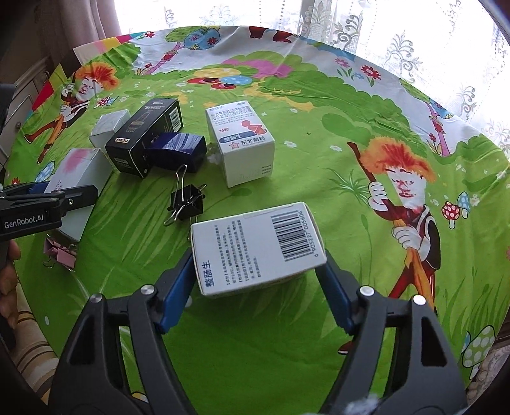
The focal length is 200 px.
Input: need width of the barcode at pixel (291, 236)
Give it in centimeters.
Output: 1.5 centimeters
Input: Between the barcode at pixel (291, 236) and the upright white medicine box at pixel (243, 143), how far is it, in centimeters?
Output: 7.2 centimeters
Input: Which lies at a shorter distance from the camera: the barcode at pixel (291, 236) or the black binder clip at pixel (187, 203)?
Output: the barcode
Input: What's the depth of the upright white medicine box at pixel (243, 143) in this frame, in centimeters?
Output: 13.4 centimeters
